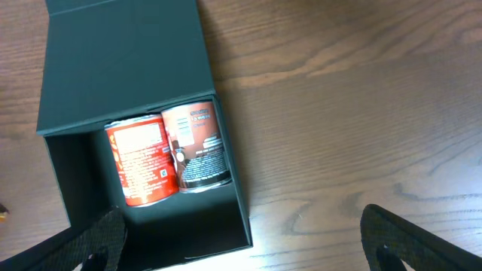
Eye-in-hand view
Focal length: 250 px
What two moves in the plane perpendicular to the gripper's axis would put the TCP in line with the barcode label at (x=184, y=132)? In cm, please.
6.2cm left; 4.2cm down
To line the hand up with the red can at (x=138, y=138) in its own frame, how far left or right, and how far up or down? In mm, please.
116mm left; 49mm down
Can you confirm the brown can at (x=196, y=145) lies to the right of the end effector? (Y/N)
N
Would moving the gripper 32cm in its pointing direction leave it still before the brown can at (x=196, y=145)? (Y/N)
N
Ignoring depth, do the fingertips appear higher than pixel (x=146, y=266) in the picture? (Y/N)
Y
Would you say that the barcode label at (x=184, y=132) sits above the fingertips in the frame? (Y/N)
Y
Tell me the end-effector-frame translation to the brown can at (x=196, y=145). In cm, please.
4.9cm left; 5.6cm down; 17.6cm forward
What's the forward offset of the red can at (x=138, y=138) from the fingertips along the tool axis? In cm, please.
17.9cm
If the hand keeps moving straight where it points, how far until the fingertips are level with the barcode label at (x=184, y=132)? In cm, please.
18.1cm
